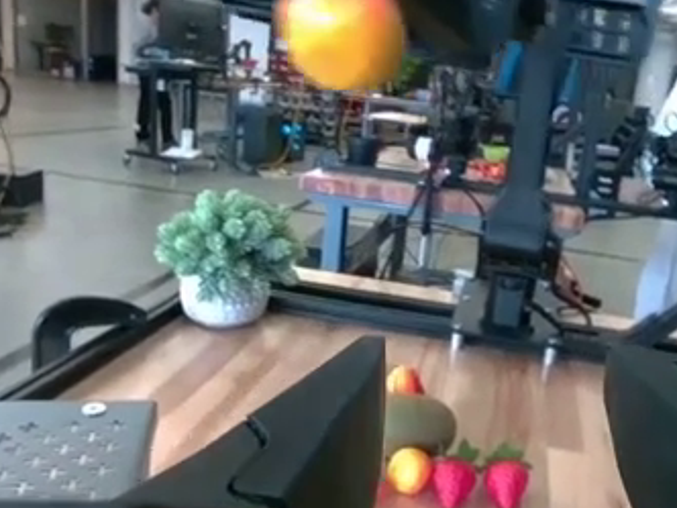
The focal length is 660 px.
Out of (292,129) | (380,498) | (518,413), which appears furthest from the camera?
(292,129)

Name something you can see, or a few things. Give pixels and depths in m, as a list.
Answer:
- orange fruit (341, 23): 0.177 m

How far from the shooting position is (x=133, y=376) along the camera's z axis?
64.5cm

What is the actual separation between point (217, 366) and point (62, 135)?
562.7 cm

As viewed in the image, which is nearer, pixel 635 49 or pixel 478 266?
pixel 635 49

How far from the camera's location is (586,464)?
530 millimetres

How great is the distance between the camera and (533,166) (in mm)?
675

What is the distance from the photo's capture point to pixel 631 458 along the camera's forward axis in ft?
0.29

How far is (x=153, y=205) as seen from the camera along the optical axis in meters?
5.14

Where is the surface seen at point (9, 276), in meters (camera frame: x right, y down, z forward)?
(-1.608, 0.114, 3.536)

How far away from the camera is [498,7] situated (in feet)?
0.79

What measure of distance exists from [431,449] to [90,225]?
439.6 cm

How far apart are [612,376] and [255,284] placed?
653mm

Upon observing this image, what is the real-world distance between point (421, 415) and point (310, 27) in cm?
39.2

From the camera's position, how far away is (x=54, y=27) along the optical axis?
219.71 inches

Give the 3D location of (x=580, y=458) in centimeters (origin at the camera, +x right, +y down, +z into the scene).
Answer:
(20.6, 17.5, 53.7)

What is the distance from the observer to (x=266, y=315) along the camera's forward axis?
32.20 inches

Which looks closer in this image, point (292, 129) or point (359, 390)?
point (359, 390)
